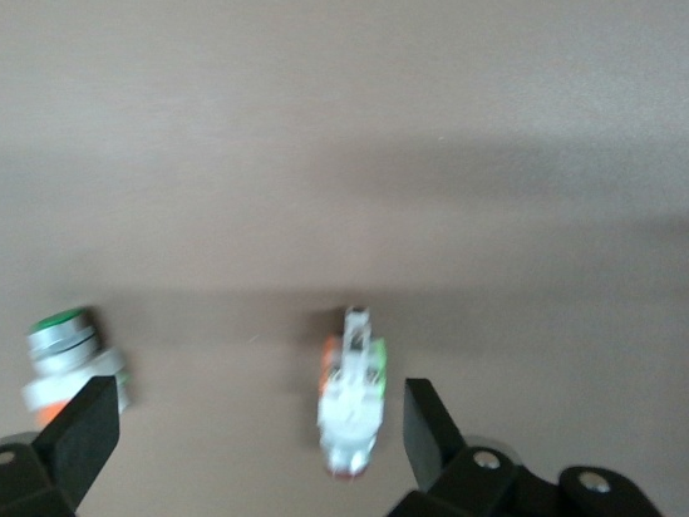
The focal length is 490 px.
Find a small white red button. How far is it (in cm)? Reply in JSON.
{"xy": [349, 399], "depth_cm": 23.7}
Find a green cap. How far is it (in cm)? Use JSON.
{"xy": [57, 320], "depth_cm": 26.3}
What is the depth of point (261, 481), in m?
0.287
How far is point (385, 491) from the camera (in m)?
0.282
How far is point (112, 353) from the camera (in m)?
0.279
